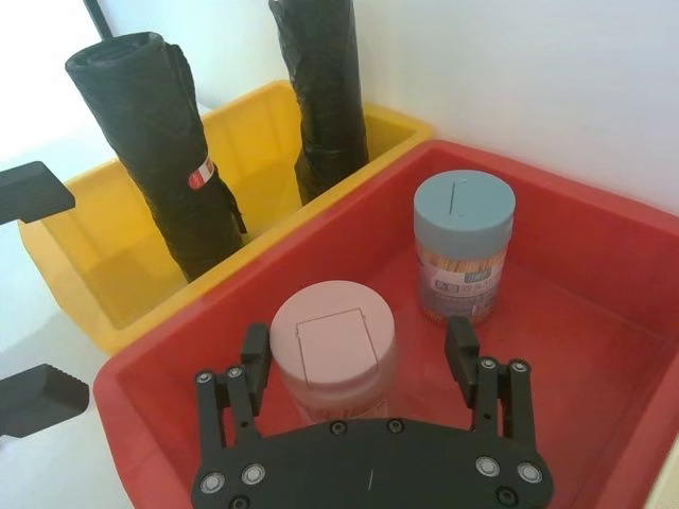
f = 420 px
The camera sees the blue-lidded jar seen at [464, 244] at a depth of 19.9 cm.
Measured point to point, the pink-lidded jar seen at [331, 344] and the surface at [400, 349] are 9.7 cm apart.
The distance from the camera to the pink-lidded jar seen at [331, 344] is 15.9 cm.
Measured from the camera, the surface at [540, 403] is 21.2 cm away.
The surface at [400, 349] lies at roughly 24.5 cm from the camera.
